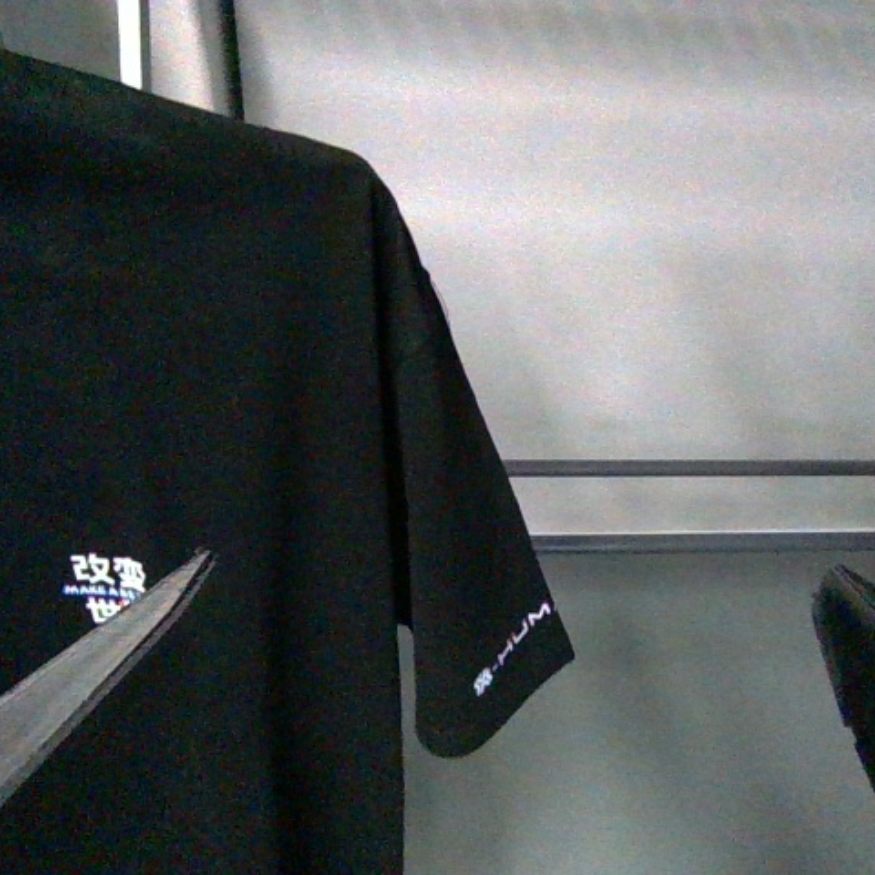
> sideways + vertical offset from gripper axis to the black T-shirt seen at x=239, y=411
9.9 cm to the left, then 7.5 cm down.
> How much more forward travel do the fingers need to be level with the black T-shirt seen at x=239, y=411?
Approx. 19.8 cm.
